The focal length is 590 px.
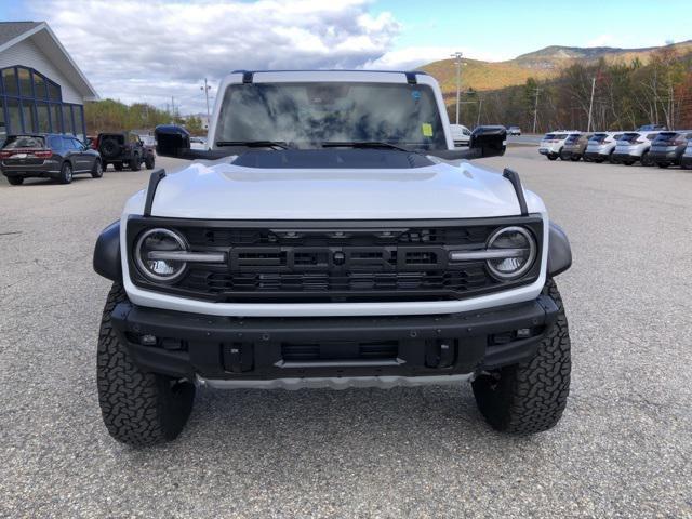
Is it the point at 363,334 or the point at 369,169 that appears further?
the point at 369,169

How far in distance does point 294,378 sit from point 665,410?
214 cm

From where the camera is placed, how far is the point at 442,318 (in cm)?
229

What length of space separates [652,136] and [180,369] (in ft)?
91.0

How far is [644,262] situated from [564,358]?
487 cm

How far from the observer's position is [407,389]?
353 cm

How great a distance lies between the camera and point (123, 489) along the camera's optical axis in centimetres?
253

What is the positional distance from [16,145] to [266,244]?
59.0 feet

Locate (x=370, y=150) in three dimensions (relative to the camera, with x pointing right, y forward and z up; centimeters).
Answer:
(14, 342, 63)

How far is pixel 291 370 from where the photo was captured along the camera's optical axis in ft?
7.47

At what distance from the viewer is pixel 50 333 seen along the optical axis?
442cm

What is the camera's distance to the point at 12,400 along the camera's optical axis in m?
3.33

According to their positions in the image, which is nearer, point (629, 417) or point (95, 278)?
point (629, 417)

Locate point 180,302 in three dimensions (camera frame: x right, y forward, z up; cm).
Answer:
(-64, 228, -16)

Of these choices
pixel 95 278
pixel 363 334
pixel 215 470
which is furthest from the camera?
pixel 95 278

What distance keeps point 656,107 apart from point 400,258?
277 feet

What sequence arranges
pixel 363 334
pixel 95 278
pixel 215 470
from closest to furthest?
1. pixel 363 334
2. pixel 215 470
3. pixel 95 278

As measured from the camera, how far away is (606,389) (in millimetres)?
3451

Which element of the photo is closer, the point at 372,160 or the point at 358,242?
the point at 358,242

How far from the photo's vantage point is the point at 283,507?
242cm

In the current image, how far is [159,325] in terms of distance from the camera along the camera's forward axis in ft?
7.39

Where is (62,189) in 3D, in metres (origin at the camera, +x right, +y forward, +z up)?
(-7.88, 16.42, 1.94)

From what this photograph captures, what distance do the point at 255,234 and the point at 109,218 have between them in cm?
888
